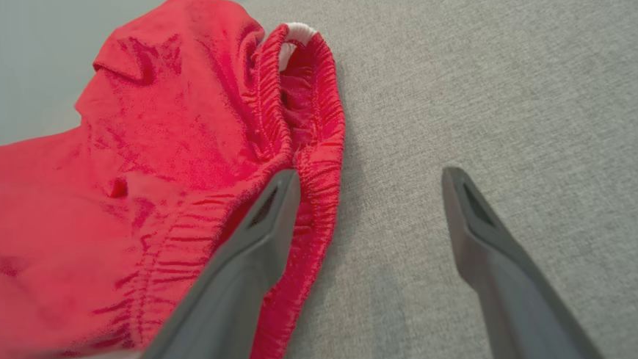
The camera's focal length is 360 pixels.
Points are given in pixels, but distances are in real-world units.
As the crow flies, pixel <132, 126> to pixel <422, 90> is 18.2 cm.
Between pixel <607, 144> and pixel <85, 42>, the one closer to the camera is pixel <607, 144>.
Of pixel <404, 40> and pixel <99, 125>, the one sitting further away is pixel <99, 125>.
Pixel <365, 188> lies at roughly 16.1 cm from the camera.
